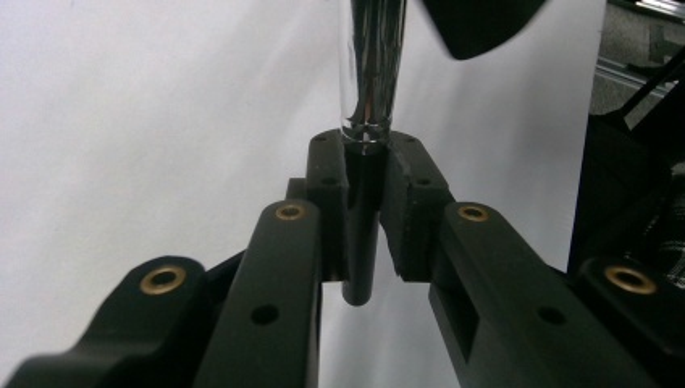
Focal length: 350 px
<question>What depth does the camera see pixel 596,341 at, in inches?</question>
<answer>1.6</answer>
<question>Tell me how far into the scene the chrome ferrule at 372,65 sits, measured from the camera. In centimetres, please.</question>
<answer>7.8</answer>
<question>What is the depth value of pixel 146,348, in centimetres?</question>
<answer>4.2</answer>
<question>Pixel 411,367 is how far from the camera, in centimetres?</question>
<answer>14.4</answer>
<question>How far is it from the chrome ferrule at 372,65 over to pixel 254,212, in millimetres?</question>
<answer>109</answer>
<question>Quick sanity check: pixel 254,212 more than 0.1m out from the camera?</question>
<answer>Yep</answer>
